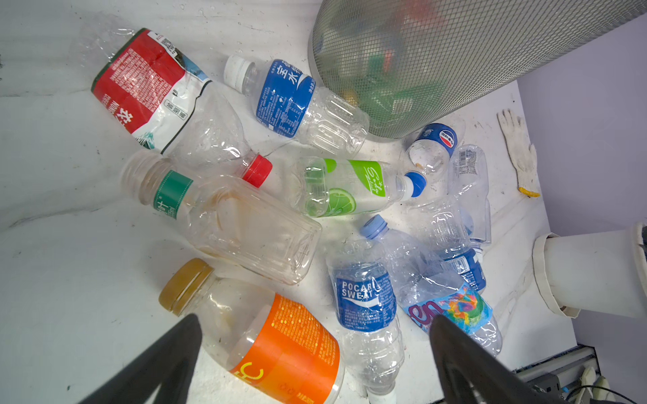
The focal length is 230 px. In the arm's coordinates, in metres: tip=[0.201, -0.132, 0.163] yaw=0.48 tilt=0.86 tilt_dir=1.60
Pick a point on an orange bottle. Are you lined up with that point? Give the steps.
Orange bottle: pixel (290, 349)
Where the gripper would land if lowered vertically: (255, 301)
Error right in the image ≈ 0.028 m
Error up in the image ≈ -0.034 m
Image right, in the arm's axes = (cos(yaw), sin(yaw)) = (cos(0.48), sin(0.48)) = (0.887, 0.462)
Image up, in the arm's axes = (-sin(yaw), cos(yaw)) = (-0.462, 0.887)
Move = error right × image right + error up × image up = 0.028 × (0.887, 0.462) + (-0.034) × (-0.462, 0.887) = (0.041, -0.017) m
Target = tip + move = (0.201, -0.132) + (0.041, -0.017) = (0.242, -0.149) m
Length of the move = √(0.041² + (-0.017)²) = 0.044 m
Lined up (within 0.02 m)? 0.044 ≥ 0.02, so no
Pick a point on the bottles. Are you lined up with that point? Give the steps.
Bottles: pixel (381, 70)
Where the gripper would land if lowered vertically: (255, 301)
Error right in the image ≈ 0.105 m
Error up in the image ≈ 0.214 m
Image right, in the arm's axes = (cos(yaw), sin(yaw)) = (cos(0.48), sin(0.48)) = (0.887, 0.462)
Image up, in the arm's axes = (-sin(yaw), cos(yaw)) = (-0.462, 0.887)
Move = error right × image right + error up × image up = 0.105 × (0.887, 0.462) + 0.214 × (-0.462, 0.887) = (-0.006, 0.238) m
Target = tip + move = (0.201, -0.132) + (-0.006, 0.238) = (0.195, 0.106) m
Length of the move = √((-0.006)² + 0.238²) = 0.238 m
Lined up (within 0.02 m)? 0.238 ≥ 0.02, so no
